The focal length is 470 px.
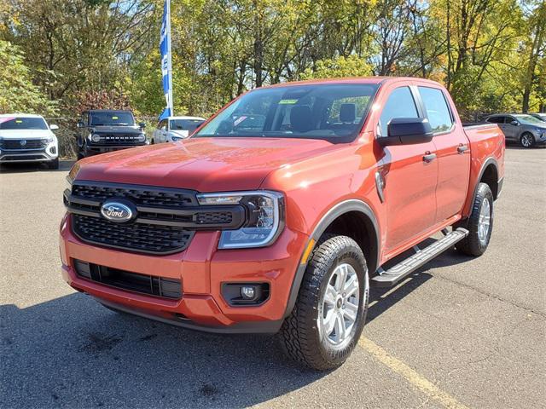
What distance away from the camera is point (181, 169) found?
272 centimetres

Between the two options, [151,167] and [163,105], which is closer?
[151,167]

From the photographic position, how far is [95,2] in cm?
2069

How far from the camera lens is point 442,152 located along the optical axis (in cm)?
437

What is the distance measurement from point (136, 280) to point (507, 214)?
6.95 m

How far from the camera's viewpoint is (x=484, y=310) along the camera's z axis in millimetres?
4016

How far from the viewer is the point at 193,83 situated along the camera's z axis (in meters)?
29.4

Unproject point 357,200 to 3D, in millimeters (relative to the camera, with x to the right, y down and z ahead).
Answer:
(550, -25, 3102)

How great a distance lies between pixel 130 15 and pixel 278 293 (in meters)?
26.4

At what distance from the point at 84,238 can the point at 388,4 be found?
99.9ft

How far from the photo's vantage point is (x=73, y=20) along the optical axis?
22.9m

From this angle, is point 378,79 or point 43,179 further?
point 43,179

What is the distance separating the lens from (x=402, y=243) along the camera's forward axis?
388 cm

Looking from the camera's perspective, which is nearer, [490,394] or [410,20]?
[490,394]

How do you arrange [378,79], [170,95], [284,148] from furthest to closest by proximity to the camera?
[170,95]
[378,79]
[284,148]

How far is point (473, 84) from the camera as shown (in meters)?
29.5

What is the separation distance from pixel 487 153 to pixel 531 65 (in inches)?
1110

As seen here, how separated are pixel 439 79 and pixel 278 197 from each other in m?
40.7

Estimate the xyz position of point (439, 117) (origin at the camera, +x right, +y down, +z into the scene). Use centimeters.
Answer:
(169, -89, 480)

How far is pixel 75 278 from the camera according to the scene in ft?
10.1

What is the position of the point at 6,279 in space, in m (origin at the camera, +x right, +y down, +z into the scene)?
(-2.62, 0.74, 4.66)

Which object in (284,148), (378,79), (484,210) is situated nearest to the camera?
(284,148)

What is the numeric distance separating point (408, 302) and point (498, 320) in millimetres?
731
